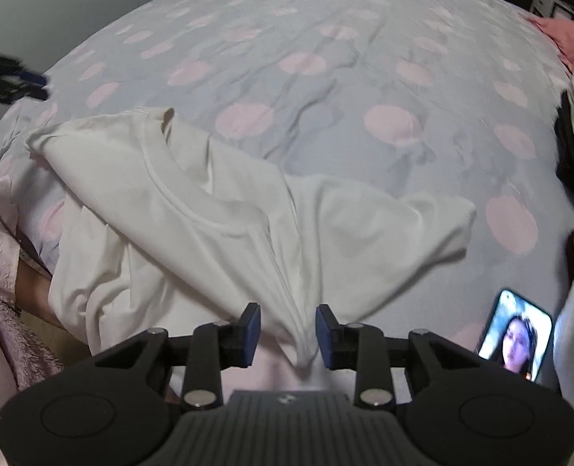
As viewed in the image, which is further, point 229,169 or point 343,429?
point 229,169

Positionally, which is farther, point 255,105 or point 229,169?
point 255,105

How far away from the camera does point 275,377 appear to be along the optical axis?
213 millimetres

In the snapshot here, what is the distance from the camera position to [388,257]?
0.820ft

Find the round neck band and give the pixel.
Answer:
(173,186)

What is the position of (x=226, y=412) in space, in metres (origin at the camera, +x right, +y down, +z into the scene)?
(-0.012, 0.036, 0.051)

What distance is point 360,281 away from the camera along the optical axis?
0.798 ft

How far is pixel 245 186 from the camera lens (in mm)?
282

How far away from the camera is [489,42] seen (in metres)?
0.485

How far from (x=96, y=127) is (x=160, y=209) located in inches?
7.32

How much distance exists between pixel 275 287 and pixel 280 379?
7.5 cm

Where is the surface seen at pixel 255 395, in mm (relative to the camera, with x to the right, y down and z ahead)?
(-7, 35, 57)

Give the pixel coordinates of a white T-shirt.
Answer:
(198, 206)

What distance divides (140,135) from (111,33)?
2.521 ft

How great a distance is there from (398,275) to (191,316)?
17.8cm

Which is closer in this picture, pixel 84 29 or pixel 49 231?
pixel 49 231

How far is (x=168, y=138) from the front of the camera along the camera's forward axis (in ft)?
1.042

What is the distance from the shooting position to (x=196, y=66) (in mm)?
439

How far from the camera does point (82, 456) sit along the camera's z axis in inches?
1.26
